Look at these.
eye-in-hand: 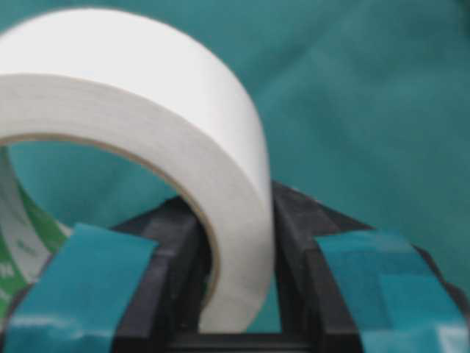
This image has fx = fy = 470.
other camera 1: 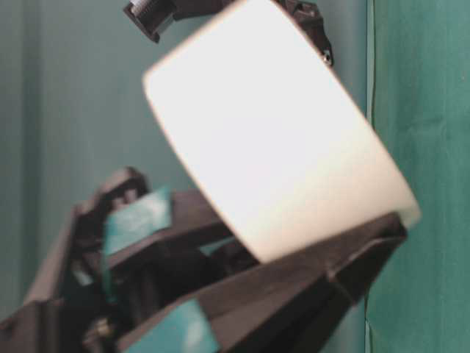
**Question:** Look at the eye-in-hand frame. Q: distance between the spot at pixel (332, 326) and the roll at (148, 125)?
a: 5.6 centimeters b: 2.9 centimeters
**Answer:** a

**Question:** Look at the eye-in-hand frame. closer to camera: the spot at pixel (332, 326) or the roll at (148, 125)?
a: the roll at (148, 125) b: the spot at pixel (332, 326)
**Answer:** b

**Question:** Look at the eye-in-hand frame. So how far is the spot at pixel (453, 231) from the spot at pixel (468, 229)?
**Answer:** 0.8 centimeters

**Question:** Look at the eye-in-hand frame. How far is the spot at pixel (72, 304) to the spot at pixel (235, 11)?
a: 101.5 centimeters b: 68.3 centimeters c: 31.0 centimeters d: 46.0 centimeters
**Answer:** c

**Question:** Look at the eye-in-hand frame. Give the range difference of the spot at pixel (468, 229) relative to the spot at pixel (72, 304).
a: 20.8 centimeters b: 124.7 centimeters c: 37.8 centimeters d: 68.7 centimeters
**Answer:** a

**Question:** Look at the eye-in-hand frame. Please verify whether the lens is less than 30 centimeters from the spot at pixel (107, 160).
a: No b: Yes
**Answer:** a

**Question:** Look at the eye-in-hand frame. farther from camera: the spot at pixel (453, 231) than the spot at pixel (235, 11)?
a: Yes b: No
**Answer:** b

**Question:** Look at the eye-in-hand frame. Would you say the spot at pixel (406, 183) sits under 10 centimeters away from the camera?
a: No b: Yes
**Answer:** a

